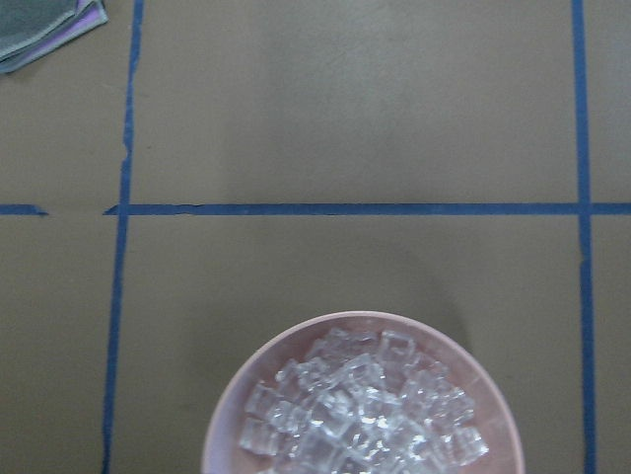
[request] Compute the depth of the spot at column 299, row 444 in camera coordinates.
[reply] Around 329 millimetres.
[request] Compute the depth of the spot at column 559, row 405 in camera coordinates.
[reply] Around 372 millimetres.
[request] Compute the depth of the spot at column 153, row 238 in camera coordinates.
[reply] Around 415 millimetres.
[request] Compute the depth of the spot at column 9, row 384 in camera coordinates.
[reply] Around 413 millimetres.
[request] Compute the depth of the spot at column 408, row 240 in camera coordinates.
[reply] Around 396 millimetres.
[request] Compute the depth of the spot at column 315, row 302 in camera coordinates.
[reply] Around 397 millimetres.
